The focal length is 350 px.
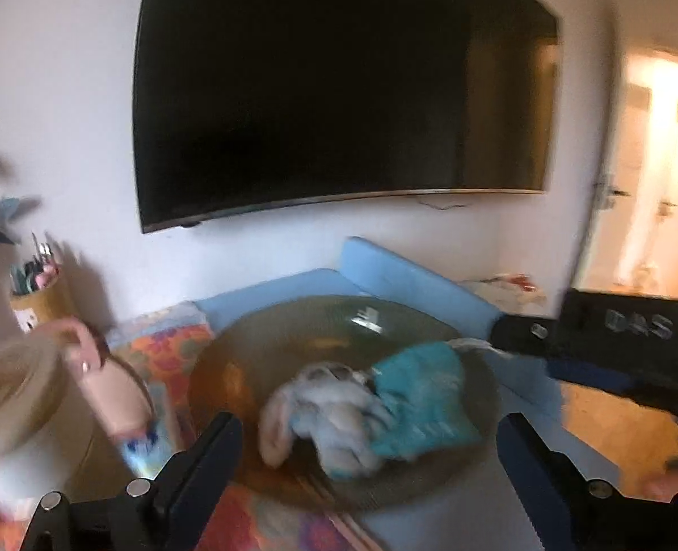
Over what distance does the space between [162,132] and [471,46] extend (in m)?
0.538

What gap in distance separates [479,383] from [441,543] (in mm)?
145

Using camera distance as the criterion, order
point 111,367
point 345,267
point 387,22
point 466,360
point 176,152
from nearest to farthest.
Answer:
point 111,367 → point 466,360 → point 176,152 → point 387,22 → point 345,267

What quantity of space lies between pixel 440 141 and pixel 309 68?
274mm

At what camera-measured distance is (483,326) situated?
0.395 meters

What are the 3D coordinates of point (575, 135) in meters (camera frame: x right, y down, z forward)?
(0.852, -0.558, 1.008)

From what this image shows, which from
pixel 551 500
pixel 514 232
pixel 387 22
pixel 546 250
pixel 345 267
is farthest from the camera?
pixel 546 250

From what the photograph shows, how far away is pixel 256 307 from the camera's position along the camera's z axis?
521 millimetres

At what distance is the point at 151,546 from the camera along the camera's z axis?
4.6cm

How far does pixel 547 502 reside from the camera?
0.060 metres

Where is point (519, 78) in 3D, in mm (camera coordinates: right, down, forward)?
(384, -458, 614)

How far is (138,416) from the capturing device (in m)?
0.221

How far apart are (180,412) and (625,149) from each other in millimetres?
1837

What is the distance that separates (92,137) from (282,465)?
45.8 cm

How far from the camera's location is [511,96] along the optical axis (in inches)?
24.48

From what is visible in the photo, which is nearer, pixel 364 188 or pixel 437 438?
pixel 437 438

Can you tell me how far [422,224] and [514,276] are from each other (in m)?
0.540

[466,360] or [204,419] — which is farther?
[466,360]

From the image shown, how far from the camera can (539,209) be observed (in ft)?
3.442

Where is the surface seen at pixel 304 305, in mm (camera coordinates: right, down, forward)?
(-39, 33, 395)

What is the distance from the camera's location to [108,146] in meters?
0.371

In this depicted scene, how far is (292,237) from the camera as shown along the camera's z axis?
23.47 inches

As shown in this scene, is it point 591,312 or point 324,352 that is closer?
point 591,312
